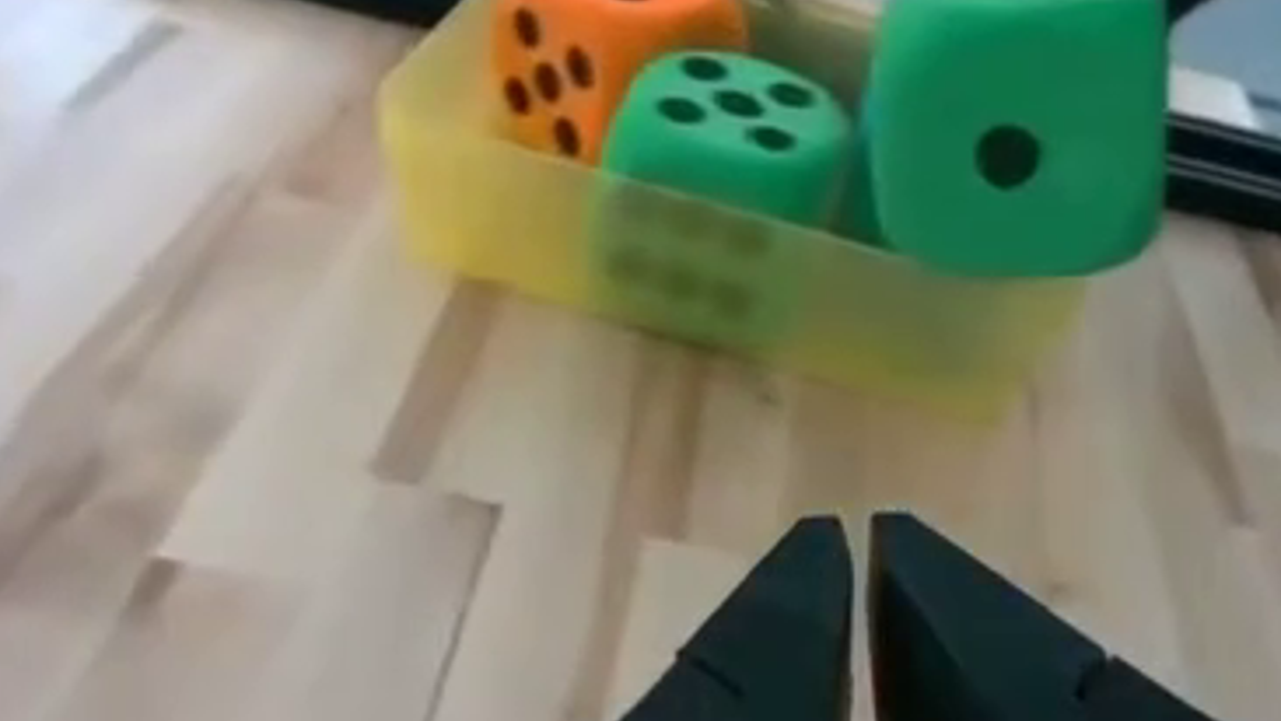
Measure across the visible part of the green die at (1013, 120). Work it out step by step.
Actual size ≈ 8.3 cm
Endpoints: (866, 120), (1163, 120)
Apparent size = 1163 − 866 = 297 px
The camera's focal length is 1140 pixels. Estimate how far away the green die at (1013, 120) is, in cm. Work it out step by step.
Depth = focal length × actual size ÷ apparent size = 1140 × 8.3 ÷ 297 = 31.9 cm
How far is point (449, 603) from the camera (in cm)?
32.3
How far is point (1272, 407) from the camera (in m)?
0.479
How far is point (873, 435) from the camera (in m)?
0.412
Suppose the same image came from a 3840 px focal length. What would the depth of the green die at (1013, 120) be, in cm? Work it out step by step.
Depth = focal length × actual size ÷ apparent size = 3840 × 8.3 ÷ 297 = 107.3 cm
